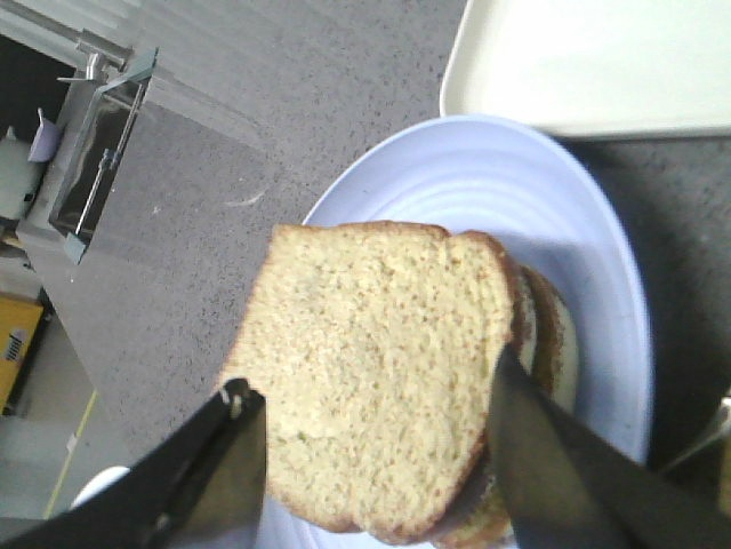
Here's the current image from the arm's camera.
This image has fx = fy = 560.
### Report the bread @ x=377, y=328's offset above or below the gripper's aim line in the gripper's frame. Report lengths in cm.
down 2

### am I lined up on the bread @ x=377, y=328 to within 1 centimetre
No.

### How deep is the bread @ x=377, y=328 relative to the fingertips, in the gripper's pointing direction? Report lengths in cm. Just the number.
8

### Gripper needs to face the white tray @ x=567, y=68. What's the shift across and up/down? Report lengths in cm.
right 8, up 6

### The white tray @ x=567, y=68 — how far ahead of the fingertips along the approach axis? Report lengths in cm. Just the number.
15

